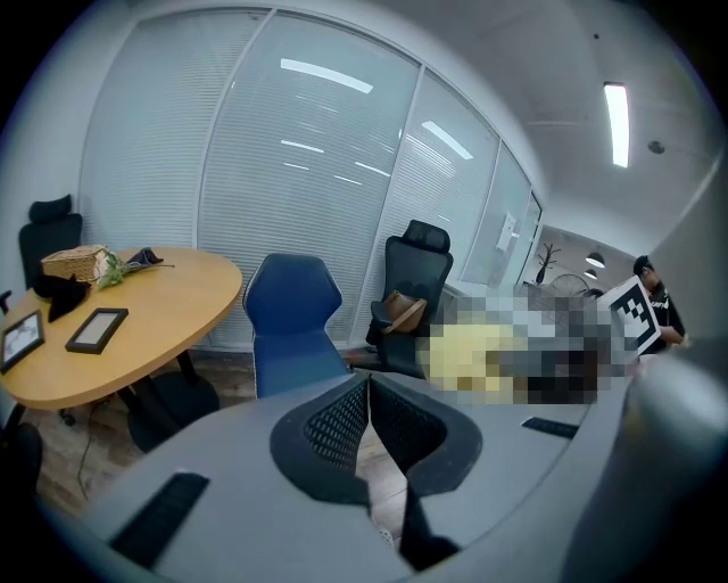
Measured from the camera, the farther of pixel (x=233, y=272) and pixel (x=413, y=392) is pixel (x=233, y=272).
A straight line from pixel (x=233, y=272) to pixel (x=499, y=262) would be two hundred forty-nine centimetres long.
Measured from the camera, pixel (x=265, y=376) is fifty-four centimetres away.
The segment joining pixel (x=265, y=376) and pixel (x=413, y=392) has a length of sixty-six centimetres.
